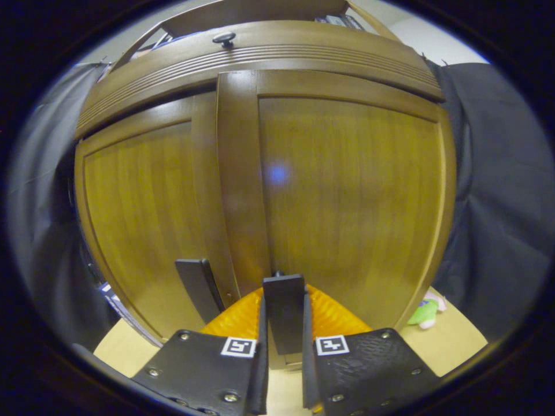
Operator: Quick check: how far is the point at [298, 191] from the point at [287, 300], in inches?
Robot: 3.9
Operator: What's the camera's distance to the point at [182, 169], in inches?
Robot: 6.0
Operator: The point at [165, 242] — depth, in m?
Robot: 0.174
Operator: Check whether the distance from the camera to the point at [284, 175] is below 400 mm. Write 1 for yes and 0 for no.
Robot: 1
